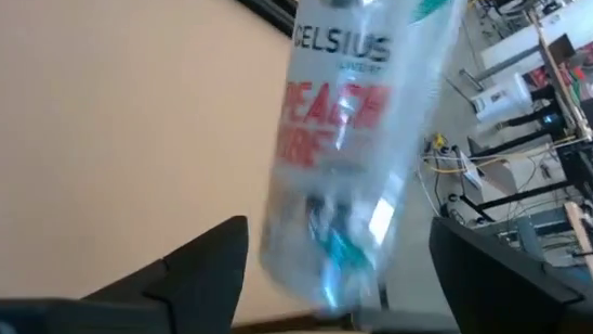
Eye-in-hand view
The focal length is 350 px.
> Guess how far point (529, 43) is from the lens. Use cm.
384.2cm
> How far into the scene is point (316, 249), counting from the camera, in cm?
13.4cm
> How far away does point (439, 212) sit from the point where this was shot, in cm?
257.4cm
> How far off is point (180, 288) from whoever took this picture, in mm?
64mm
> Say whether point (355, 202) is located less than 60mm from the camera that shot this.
Nope
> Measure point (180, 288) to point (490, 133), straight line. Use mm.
3875mm
